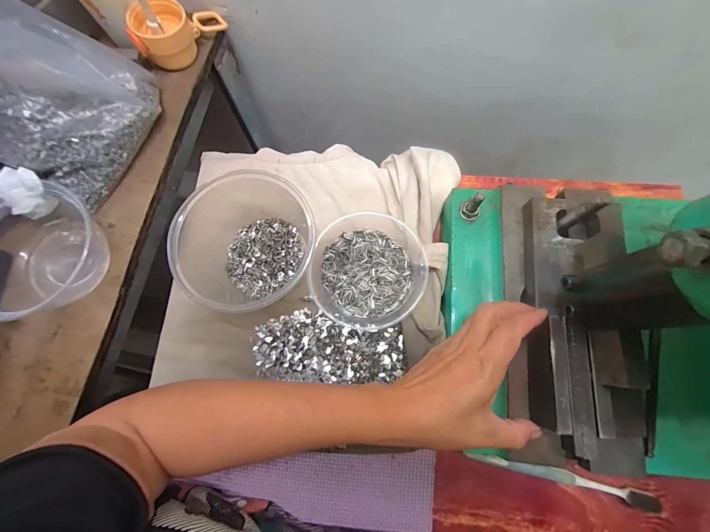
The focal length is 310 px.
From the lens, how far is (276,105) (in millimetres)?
583

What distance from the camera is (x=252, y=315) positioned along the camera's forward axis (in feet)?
1.171

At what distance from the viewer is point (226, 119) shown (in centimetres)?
65.0

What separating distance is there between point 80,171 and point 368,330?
361 millimetres

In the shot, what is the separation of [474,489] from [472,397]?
17.1 centimetres

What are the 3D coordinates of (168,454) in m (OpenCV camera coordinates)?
(-0.129, 0.131, 0.218)

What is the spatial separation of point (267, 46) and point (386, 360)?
1.604 feet

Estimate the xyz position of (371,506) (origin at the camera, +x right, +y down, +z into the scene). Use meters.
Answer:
(0.017, 0.238, 0.311)

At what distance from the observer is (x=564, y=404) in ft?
0.760

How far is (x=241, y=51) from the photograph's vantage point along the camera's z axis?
48.0 centimetres

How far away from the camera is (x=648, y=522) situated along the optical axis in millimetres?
305

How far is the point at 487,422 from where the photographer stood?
0.738 feet

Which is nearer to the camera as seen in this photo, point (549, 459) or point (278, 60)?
point (549, 459)

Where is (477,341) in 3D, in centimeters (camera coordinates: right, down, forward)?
(9.4, 5.8, 24.2)

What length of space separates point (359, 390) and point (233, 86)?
490 mm

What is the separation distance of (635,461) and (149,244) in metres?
0.532

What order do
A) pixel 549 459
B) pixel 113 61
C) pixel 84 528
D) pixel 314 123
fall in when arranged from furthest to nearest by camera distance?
pixel 314 123 → pixel 113 61 → pixel 549 459 → pixel 84 528

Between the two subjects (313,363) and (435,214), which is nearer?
(313,363)

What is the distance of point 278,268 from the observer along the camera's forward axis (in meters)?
0.371

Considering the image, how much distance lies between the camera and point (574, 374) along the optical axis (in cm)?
23.6

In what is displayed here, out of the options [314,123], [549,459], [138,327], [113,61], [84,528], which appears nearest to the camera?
[84,528]

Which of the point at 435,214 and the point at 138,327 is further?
the point at 138,327

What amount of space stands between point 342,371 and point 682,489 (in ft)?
1.168
